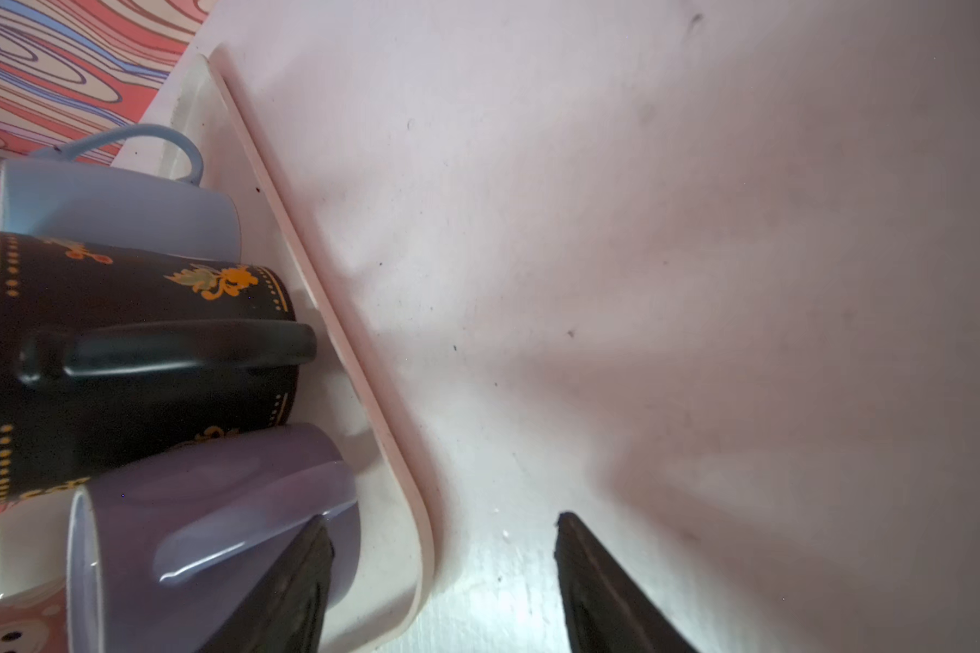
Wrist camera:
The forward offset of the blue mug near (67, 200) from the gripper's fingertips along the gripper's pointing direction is 13.9 cm.
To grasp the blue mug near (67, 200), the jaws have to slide left.
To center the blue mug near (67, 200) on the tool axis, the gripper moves 19.1 cm left and 5.6 cm up.
